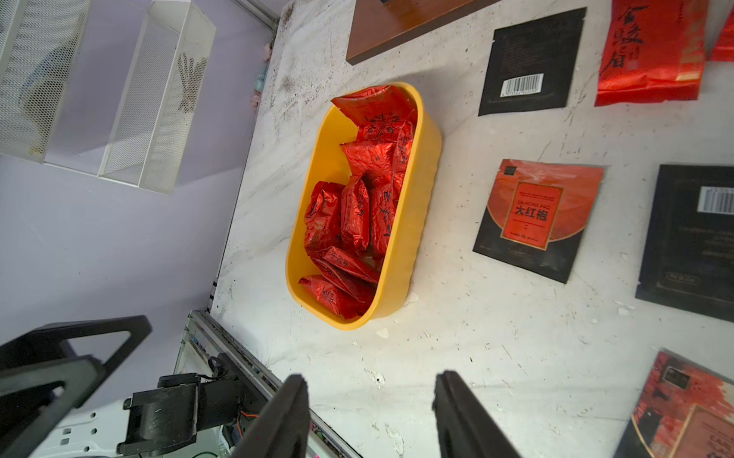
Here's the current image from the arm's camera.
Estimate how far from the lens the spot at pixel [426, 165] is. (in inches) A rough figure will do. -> 12 inches
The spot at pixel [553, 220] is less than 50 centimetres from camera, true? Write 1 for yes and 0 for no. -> 1
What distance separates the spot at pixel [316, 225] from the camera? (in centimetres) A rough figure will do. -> 36 centimetres
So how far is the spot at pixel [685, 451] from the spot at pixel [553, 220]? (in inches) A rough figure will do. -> 6 inches
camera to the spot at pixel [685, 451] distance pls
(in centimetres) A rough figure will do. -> 17 centimetres
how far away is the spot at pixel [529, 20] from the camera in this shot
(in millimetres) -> 282 millimetres
